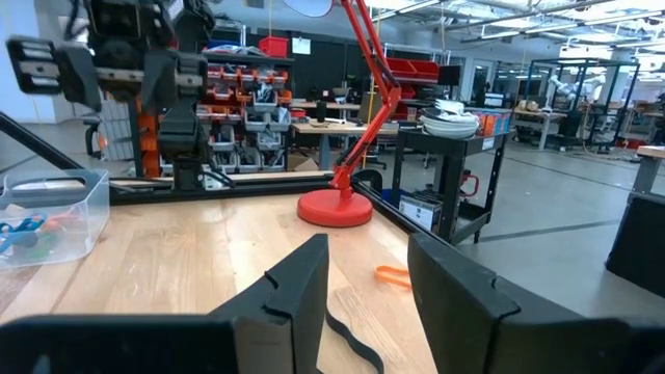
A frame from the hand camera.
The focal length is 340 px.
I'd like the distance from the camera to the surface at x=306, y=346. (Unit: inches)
2.8 in
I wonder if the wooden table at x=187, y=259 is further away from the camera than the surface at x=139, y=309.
yes
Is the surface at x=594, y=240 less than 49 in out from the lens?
no
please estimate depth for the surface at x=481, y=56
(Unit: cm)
560.3 cm
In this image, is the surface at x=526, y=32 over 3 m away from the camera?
yes
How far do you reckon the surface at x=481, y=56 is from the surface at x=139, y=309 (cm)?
633.6 cm
